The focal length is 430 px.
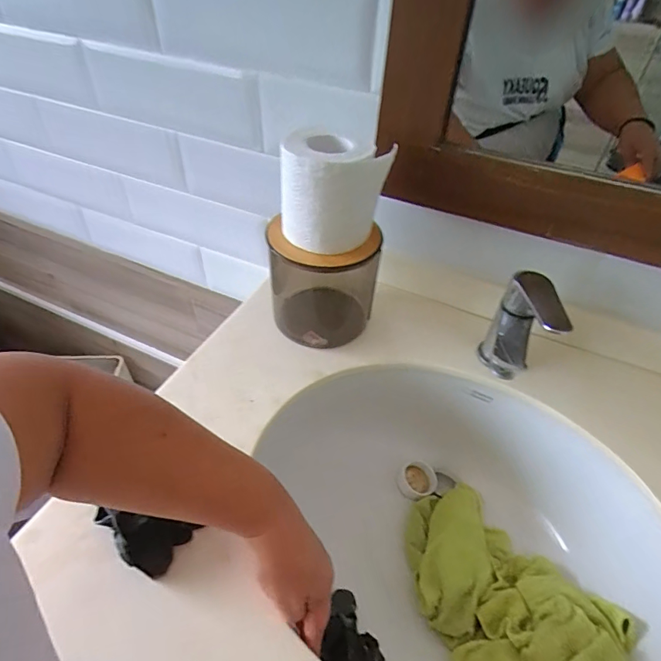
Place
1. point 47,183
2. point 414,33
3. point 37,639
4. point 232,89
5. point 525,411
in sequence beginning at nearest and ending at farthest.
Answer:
point 37,639, point 414,33, point 525,411, point 232,89, point 47,183

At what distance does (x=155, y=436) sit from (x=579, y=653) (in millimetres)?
415

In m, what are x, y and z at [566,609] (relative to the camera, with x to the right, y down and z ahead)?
(0.233, 0.275, 0.429)

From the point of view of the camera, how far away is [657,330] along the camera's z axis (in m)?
0.527

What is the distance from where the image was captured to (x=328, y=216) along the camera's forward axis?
0.445 m

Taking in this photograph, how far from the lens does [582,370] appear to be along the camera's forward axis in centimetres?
54.6

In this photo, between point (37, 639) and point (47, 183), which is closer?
point (37, 639)

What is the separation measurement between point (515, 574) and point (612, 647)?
0.112 m

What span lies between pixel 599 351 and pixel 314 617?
1.491 ft

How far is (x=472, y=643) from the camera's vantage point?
1.426 ft

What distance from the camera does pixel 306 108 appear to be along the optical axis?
66.3cm

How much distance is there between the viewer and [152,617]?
1.122 feet

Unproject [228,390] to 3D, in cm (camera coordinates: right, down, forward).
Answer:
(-11.3, 6.6, 48.1)

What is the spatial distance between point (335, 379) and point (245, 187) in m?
0.337

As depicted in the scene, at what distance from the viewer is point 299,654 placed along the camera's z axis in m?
0.331

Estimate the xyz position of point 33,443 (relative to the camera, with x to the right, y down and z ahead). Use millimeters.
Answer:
(-195, 74, 284)

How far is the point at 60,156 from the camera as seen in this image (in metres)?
0.728

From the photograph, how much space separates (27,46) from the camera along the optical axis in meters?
0.597

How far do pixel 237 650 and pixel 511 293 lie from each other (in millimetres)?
421

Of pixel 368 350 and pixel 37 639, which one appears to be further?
pixel 368 350

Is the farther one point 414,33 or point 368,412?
point 368,412

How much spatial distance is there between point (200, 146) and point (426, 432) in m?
0.505

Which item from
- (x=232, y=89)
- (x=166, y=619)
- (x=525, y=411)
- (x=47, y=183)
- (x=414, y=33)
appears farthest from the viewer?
(x=47, y=183)
